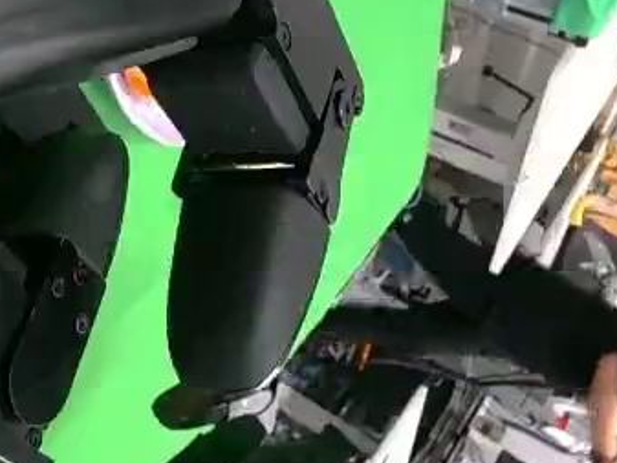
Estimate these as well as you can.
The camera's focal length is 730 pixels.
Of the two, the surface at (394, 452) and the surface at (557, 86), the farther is the surface at (394, 452).
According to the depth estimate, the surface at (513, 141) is 132.4 centimeters from the camera.
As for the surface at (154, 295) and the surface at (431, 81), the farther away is the surface at (431, 81).
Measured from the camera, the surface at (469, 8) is 114.3 centimeters away.
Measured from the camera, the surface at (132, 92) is 35.8 centimeters away.
